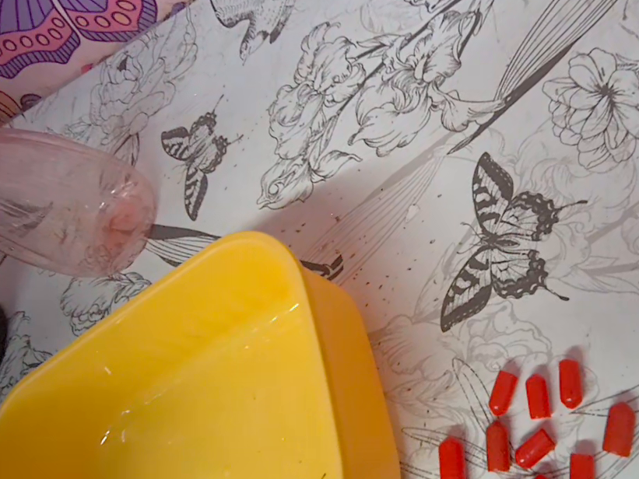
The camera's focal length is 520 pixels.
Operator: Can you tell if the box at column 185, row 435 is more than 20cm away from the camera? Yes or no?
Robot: yes
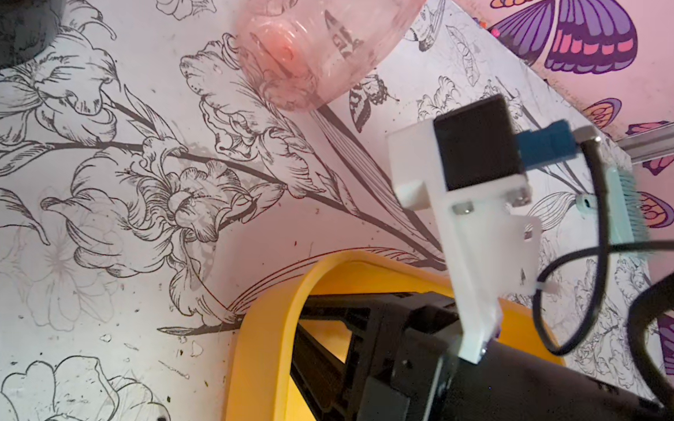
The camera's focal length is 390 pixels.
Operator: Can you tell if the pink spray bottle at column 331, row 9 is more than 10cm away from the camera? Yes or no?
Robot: yes
